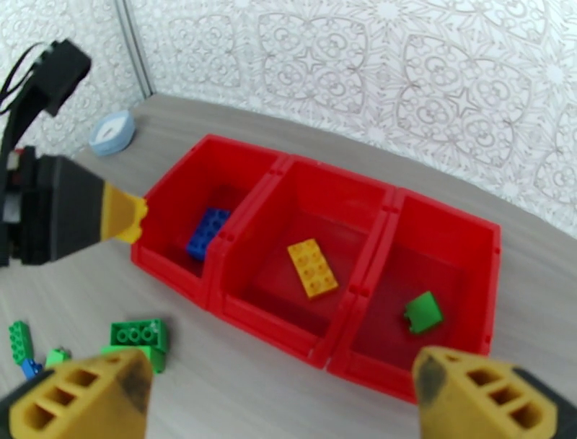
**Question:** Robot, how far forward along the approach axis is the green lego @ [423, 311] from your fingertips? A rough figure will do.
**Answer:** 13 centimeters.

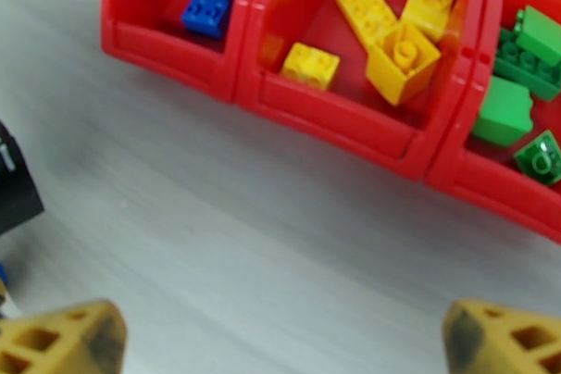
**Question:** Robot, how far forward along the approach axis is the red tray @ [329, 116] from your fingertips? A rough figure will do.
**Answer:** 14 centimeters.

